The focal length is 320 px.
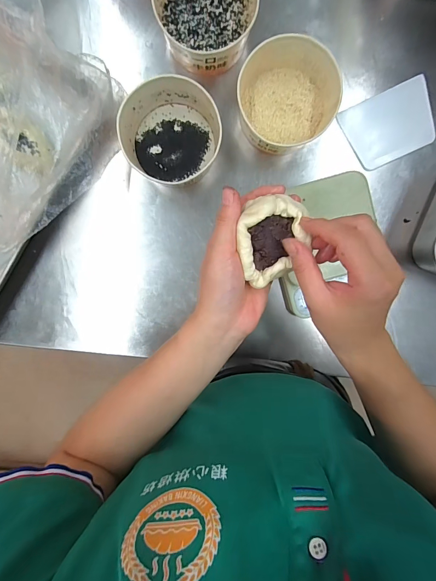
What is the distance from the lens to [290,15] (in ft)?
1.493

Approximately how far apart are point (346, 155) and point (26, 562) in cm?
55.6

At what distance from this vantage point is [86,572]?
17.4cm

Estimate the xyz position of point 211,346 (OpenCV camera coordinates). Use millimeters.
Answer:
(-6, 50, 285)

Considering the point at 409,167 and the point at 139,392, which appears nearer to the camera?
the point at 139,392

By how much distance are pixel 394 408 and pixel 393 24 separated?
1.911ft

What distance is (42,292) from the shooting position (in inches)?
19.43

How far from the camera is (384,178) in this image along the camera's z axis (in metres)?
0.484

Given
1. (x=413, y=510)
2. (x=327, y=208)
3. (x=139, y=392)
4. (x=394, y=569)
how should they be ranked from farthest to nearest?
(x=327, y=208), (x=139, y=392), (x=413, y=510), (x=394, y=569)

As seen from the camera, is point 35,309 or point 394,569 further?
point 35,309

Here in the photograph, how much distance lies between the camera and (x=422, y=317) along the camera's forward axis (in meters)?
0.512

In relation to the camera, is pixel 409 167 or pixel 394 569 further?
pixel 409 167

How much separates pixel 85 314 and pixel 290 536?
0.427m

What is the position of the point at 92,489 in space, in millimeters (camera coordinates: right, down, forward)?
(-104, 164, 263)

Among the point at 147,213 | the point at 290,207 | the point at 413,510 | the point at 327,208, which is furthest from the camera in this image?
the point at 147,213

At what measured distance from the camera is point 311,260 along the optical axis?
260mm

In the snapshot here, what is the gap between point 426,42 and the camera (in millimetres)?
479

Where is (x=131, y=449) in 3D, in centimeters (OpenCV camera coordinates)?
(-8.3, 15.2, 30.3)

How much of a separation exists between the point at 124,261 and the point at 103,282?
4.8cm

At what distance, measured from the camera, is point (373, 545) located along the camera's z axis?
0.175 m

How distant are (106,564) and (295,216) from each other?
266 millimetres

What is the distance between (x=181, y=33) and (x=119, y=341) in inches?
18.06

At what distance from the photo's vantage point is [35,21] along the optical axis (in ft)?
1.278
